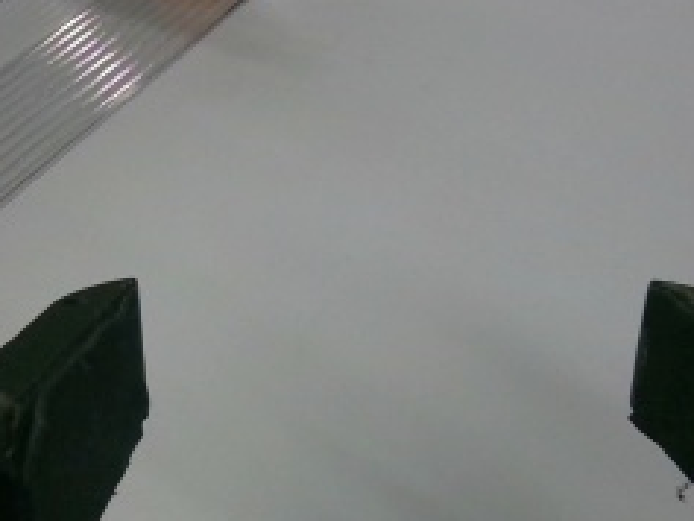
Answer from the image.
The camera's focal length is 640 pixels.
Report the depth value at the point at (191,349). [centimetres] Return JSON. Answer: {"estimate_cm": 21.9}
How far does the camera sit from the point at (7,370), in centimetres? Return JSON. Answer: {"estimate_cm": 6.9}
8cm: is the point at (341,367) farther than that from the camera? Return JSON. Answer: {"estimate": true}
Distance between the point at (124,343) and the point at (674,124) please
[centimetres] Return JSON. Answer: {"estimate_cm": 23.0}
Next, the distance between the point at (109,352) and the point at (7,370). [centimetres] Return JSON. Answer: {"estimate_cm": 1.4}
